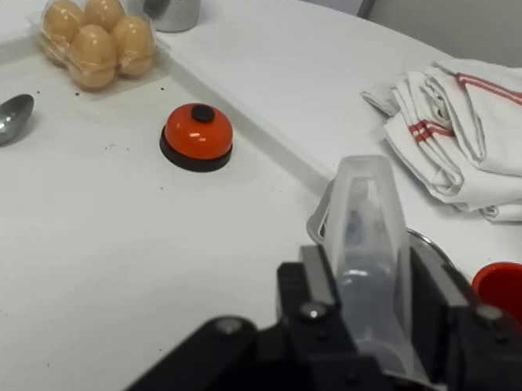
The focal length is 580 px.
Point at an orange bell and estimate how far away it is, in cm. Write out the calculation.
Pixel: (199, 135)
Edge pixels: (164, 126), (231, 149)
Size in pixels = √((231 - 164)² + (149 - 126)²) = 71 px
True size ≈ 6.5 cm
Distance from the camera = focal length · true size / size in pixels = 580 · 6.5 / 71 = 53.1 cm
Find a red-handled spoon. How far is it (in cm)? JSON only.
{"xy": [1, 121], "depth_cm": 50.2}
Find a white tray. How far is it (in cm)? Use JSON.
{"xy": [68, 255], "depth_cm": 45.2}
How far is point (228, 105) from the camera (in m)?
0.597
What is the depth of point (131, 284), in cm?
44.6
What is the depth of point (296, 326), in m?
0.124
